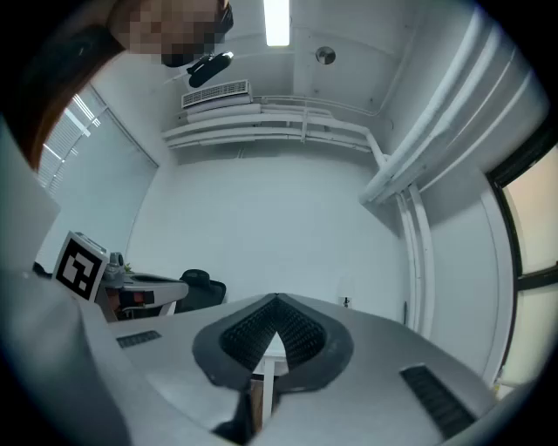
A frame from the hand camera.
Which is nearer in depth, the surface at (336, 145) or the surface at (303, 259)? Out of the surface at (336, 145) and the surface at (303, 259), closest to the camera is the surface at (303, 259).
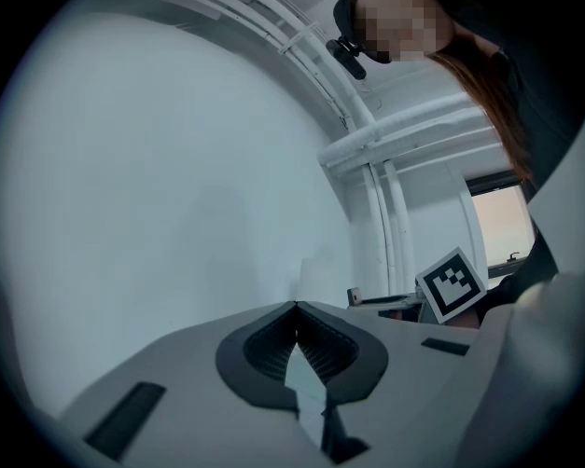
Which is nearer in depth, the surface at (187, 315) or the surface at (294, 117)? Out of the surface at (187, 315) and the surface at (294, 117), closest to the camera is the surface at (187, 315).
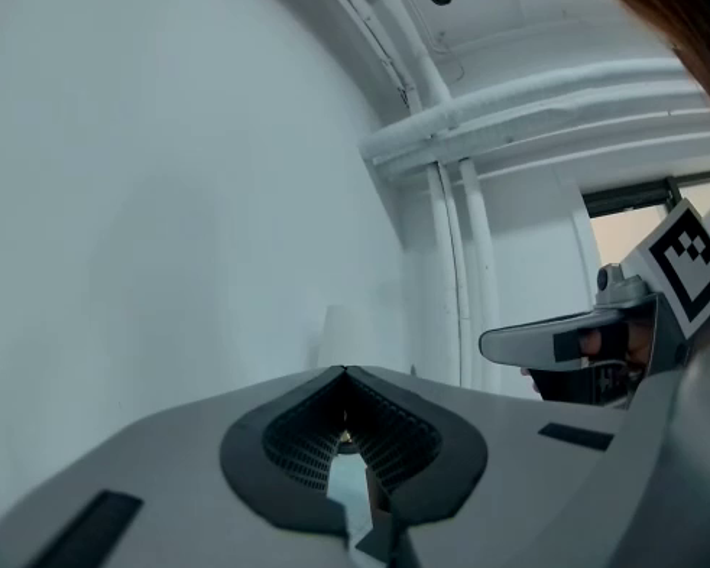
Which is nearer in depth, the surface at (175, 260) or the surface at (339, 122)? Out of the surface at (175, 260) and the surface at (339, 122), closest to the camera is the surface at (175, 260).
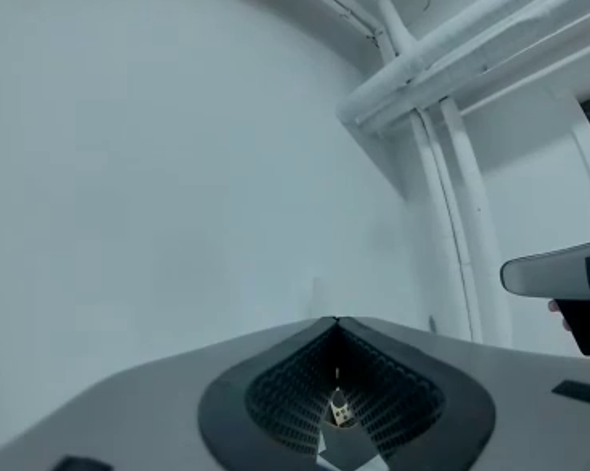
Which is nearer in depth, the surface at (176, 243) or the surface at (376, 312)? Out of the surface at (176, 243) and the surface at (376, 312), closest to the camera is the surface at (176, 243).
